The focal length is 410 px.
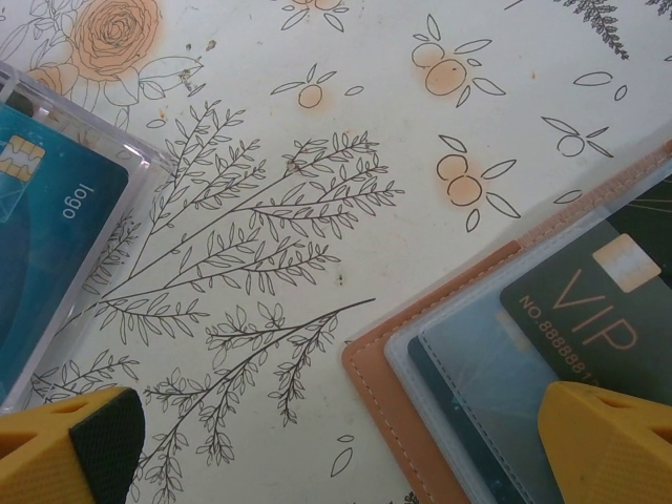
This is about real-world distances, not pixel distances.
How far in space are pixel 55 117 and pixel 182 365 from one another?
83 millimetres

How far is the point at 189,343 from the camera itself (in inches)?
5.10

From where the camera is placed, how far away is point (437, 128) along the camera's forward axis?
125mm

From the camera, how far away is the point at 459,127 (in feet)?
0.404

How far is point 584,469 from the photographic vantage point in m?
0.079

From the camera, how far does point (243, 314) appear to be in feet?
0.418

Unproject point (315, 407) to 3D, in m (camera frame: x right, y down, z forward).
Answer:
(-0.005, 0.044, 0.117)

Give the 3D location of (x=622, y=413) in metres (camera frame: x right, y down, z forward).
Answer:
(0.053, 0.029, 0.074)

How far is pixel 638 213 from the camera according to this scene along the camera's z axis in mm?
95

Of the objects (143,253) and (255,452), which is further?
(143,253)

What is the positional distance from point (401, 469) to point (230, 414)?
51 millimetres

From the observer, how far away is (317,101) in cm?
13.5

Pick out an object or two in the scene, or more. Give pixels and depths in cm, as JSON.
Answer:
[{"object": "teal card", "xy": [53, 232], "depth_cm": 12.5}]

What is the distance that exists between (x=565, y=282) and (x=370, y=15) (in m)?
0.104

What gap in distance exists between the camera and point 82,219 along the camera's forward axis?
0.424 ft

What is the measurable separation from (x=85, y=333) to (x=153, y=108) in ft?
0.270

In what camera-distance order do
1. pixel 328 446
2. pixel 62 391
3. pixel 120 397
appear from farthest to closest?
pixel 62 391, pixel 328 446, pixel 120 397

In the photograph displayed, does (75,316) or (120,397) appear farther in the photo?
(75,316)
